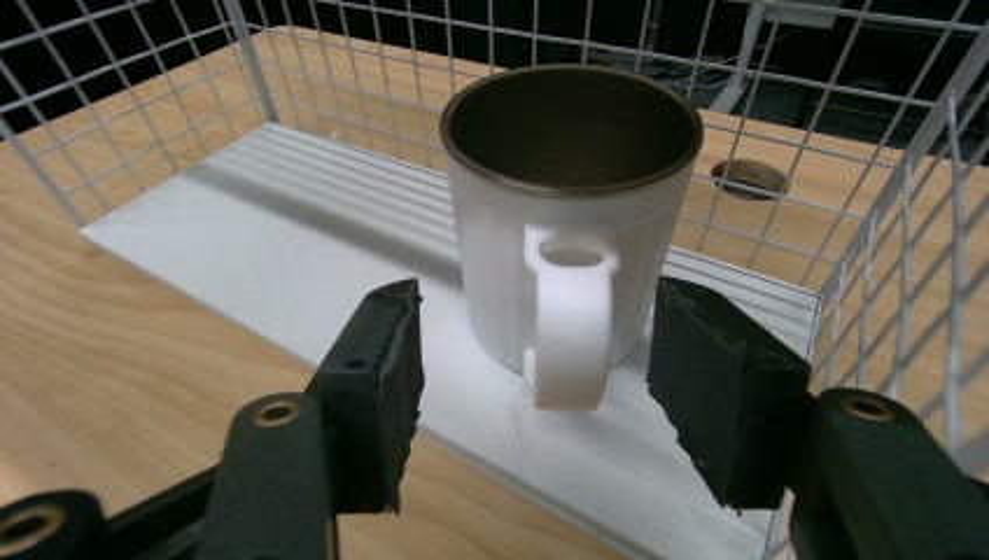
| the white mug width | 75 mm |
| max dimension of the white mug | 125 mm |
